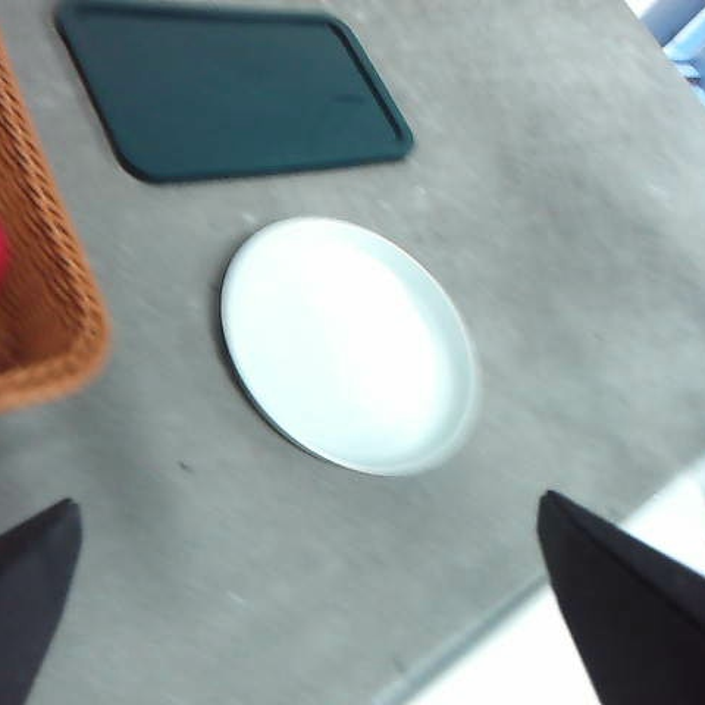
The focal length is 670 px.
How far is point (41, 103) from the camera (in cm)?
43.7
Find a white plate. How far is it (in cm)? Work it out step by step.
Pixel: (348, 344)
Edge pixels: (245, 243), (452, 451)
Size in the image = sqrt((452 - 245)^2 + (451 - 243)^2) = 293 px
Real size ≈ 19.3 cm
Depth = focal length * real size / size in the image = 670 * 19.3 / 293 = 44.1 cm
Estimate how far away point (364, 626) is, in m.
0.369
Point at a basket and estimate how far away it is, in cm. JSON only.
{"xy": [34, 344], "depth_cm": 33.3}
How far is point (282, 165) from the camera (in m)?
0.501
